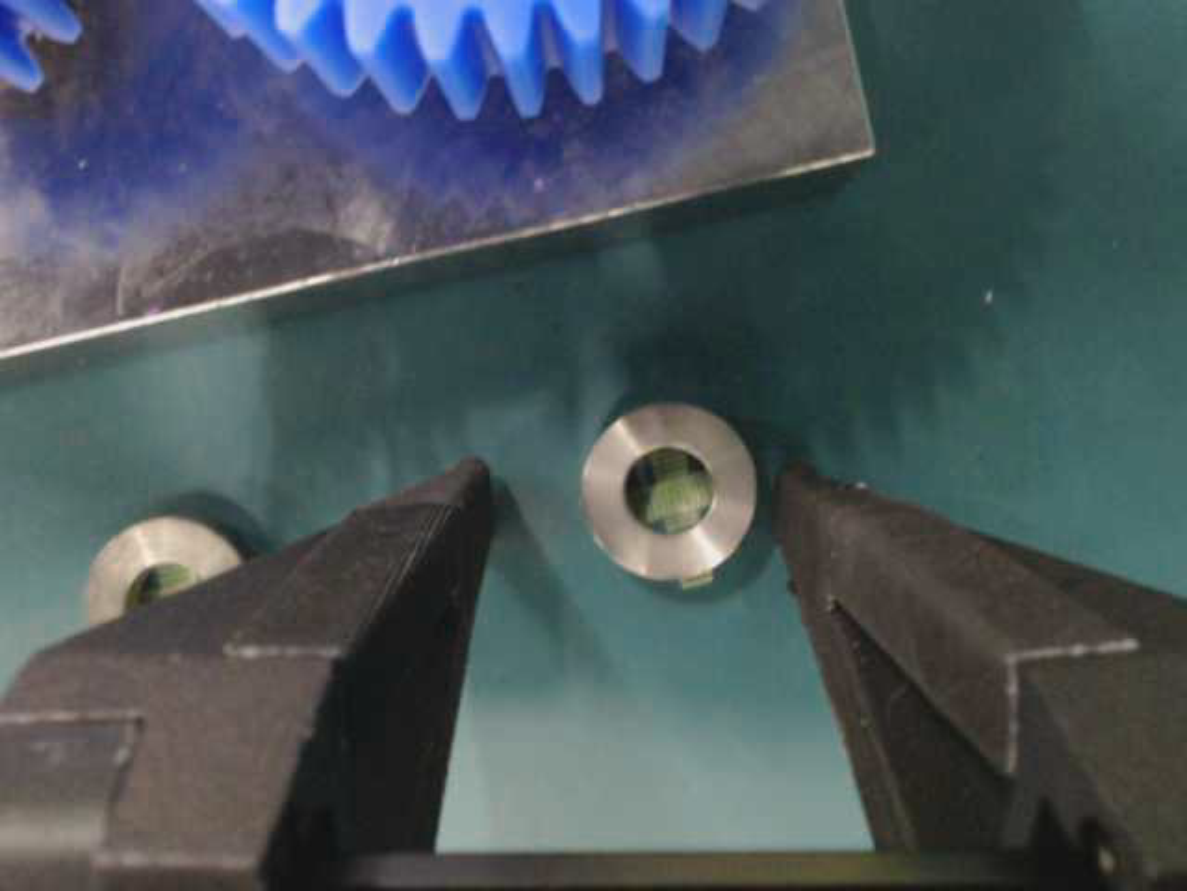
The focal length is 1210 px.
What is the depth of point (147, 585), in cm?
17.1
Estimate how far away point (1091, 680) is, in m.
0.084
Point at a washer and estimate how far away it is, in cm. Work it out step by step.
Location: (687, 555)
Edges: (669, 403), (669, 580)
Apparent size = 580 - 403 = 177 px
True size ≈ 2.4 cm
Depth = focal length × true size / apparent size = 1210 × 2.4 / 177 = 16.4 cm
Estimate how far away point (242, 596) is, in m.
0.102
